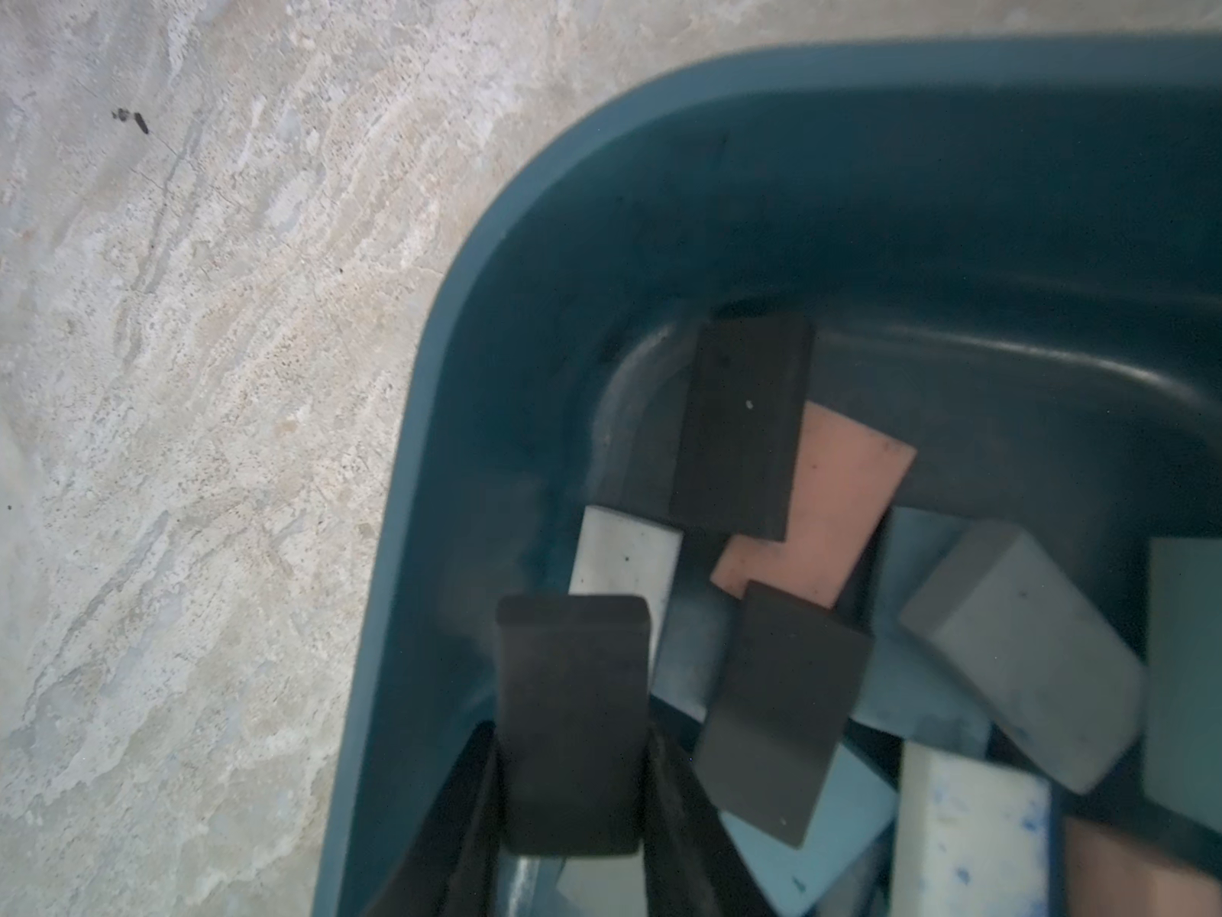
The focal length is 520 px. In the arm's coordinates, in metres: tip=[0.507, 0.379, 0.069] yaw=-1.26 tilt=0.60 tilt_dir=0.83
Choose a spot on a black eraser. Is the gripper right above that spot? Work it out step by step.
Black eraser: at (572, 675)
Spot straight below the gripper: (577, 752)
Error right in the image: about 0.004 m
Error up in the image: about 0.018 m
Image right, in the arm's axes = (cos(yaw), sin(yaw)) = (cos(-1.26), sin(-1.26)) = (0.306, -0.952)
Image up, in the arm's axes = (-sin(yaw), cos(yaw)) = (0.952, 0.306)
Move = error right * image right + error up * image up = 0.004 * (0.306, -0.952) + 0.018 * (0.952, 0.306) = (0.018, 0.002) m
Target = tip + move = (0.507, 0.379) + (0.018, 0.002) = (0.525, 0.381) m
Distance to move = sqrt(0.018^2 + 0.002^2) = 0.018 m
Lined up (within 0.02 m)? 0.018 < 0.02, so yes
